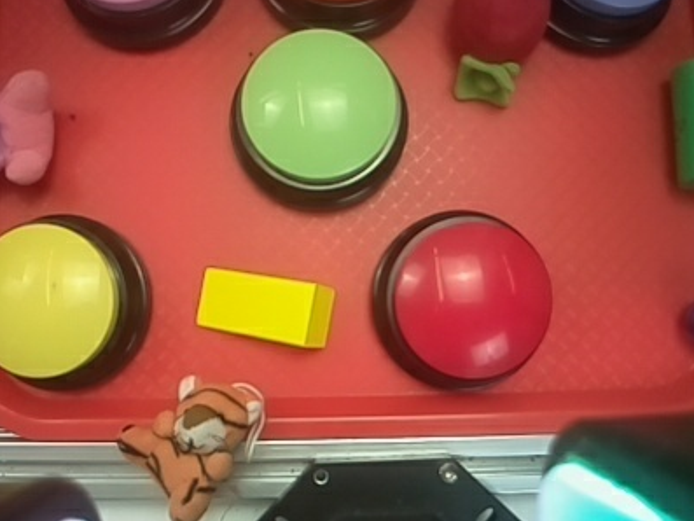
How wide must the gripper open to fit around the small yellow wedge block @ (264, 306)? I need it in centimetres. 3.0 cm
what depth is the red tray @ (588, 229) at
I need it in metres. 0.289 m
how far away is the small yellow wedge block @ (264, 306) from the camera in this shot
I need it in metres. 0.270 m
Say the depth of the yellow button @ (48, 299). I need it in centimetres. 25.0 cm
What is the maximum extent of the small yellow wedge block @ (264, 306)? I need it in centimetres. 6.5 cm
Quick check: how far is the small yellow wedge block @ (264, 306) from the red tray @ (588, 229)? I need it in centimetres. 16.7 cm
